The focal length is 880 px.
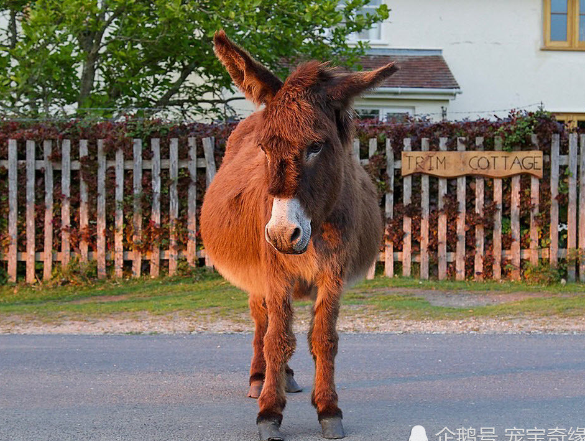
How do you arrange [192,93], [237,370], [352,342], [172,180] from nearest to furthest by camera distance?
[237,370] < [352,342] < [172,180] < [192,93]

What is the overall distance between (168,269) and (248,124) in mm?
6179

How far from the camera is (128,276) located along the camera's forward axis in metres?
13.2

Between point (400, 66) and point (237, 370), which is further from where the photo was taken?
point (237, 370)

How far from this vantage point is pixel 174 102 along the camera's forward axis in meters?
16.5

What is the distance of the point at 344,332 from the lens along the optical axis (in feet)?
30.6

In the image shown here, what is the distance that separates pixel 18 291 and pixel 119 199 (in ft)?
6.47

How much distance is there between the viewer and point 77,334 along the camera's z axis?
366 inches

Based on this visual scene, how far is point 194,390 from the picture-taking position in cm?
645

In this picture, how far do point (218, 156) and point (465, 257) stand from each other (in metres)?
3.96

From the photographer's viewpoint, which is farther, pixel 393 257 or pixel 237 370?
pixel 393 257

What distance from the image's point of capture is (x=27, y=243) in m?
13.1

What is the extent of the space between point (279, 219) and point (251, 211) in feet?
4.15

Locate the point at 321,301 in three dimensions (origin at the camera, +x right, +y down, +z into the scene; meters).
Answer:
(0.18, 0.50, 5.34)

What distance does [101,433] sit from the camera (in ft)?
17.0

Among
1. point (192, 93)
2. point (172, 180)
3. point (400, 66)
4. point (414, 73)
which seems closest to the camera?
point (400, 66)

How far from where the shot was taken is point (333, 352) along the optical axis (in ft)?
17.4

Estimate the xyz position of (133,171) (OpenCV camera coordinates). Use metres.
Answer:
(-2.37, -0.73, 13.04)

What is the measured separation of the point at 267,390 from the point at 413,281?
25.4ft

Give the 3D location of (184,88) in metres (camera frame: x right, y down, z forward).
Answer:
(-2.07, -2.55, 16.89)

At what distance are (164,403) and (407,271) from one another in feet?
24.7

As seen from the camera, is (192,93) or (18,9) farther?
(192,93)

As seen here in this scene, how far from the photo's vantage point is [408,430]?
5.24 meters
